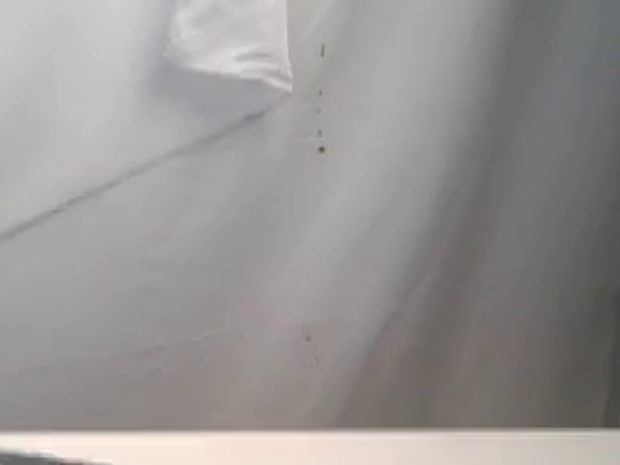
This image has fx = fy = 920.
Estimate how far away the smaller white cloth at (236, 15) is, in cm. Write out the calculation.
Real size ≈ 13.1 cm
Endpoints: (173, 15), (285, 15)
Size in the image = 285 − 173 = 112 px
Depth = focal length × real size / size in the image = 920 × 13.1 / 112 = 107.6 cm
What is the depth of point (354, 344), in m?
1.270
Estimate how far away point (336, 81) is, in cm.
115.5
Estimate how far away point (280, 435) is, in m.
0.706
